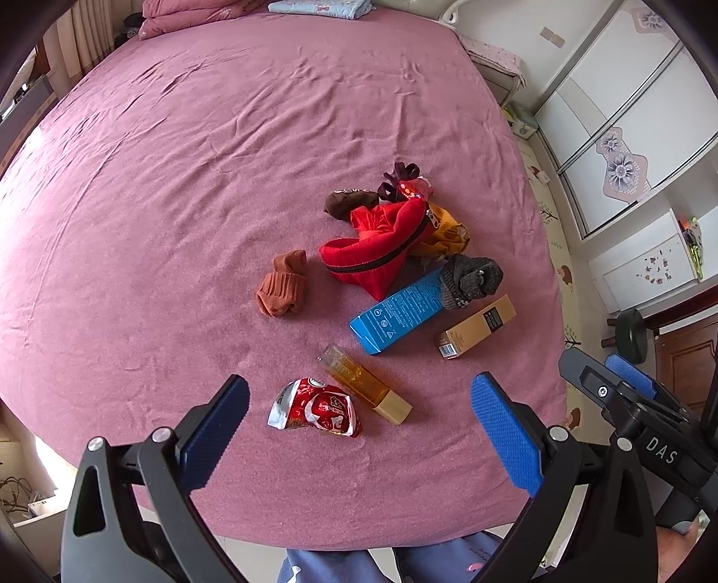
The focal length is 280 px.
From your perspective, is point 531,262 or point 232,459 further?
point 531,262

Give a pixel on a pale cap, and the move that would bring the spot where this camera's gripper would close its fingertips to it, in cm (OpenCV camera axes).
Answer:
[393,409], offset (3.8, 8.9, 16.3)

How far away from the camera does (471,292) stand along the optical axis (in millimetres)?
289

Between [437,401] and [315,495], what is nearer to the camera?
[315,495]

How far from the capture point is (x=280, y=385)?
0.304 m

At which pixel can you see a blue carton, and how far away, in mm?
(397, 314), 307 mm

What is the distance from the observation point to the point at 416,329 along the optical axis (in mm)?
355

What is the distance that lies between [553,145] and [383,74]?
1.583m

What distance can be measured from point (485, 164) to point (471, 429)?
0.523 m

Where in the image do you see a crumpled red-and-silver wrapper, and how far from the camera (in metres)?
(314, 410), 0.275 metres

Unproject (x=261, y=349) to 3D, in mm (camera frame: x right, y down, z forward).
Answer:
(-119, 59, 314)

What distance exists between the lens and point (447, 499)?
0.277 metres

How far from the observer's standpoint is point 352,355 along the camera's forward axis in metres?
0.330

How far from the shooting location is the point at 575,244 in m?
1.229

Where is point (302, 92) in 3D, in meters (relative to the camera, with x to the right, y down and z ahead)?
(-0.128, -0.461, 0.477)

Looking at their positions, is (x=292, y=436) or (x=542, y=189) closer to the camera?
(x=292, y=436)

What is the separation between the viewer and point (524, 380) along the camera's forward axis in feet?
1.198

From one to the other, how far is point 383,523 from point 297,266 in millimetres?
336

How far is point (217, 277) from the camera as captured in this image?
325 mm

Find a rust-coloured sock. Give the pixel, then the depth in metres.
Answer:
[282, 292], 0.304 metres

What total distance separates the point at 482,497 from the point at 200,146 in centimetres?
72.7
